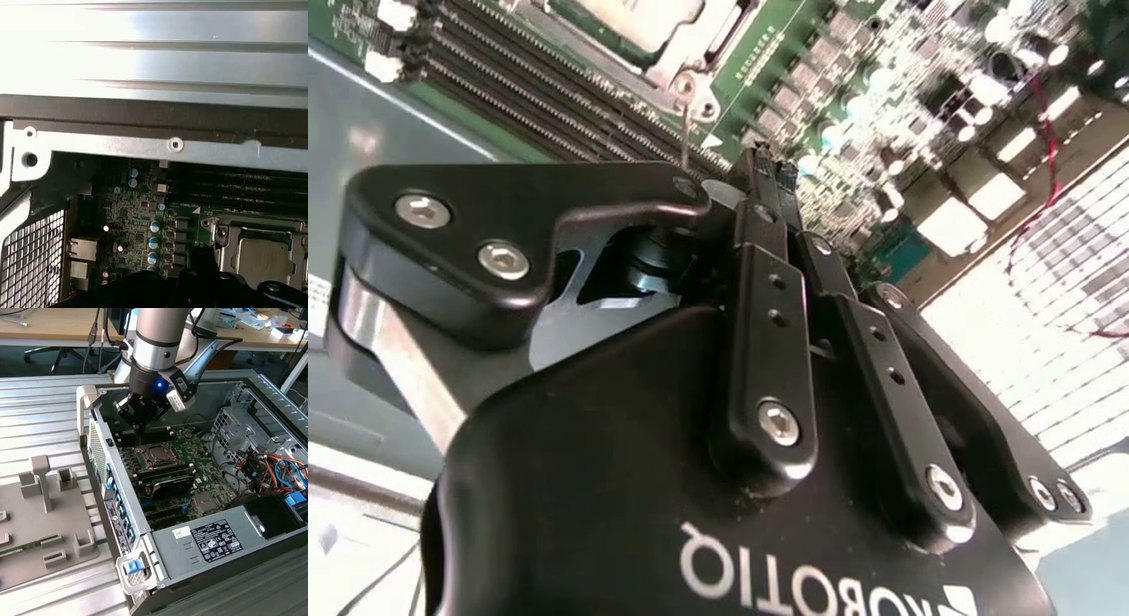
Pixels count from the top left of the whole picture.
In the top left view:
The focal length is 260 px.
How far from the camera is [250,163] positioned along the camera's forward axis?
0.079 metres

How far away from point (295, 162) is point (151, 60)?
0.185 m

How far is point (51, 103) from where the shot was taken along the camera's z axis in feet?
0.272

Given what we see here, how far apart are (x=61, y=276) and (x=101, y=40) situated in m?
0.209

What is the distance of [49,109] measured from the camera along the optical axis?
0.083 metres

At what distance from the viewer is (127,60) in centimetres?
23.6

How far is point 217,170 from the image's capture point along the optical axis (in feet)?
0.733

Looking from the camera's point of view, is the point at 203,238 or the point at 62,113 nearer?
the point at 62,113

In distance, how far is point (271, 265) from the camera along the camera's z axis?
0.699 feet

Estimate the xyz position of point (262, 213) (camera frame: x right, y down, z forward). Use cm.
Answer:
(9.1, 5.1, 22.1)

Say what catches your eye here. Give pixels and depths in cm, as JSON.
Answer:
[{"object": "cpu cover", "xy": [258, 224], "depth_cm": 22.0}]

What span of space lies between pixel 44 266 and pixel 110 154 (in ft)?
0.433

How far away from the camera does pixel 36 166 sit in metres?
0.086

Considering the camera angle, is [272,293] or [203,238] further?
[203,238]

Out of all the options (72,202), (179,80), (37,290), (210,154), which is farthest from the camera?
(179,80)

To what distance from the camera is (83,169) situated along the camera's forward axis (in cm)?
15.6

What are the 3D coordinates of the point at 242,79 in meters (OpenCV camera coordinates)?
(0.077, -0.066, 0.230)

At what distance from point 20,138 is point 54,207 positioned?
10.1 cm
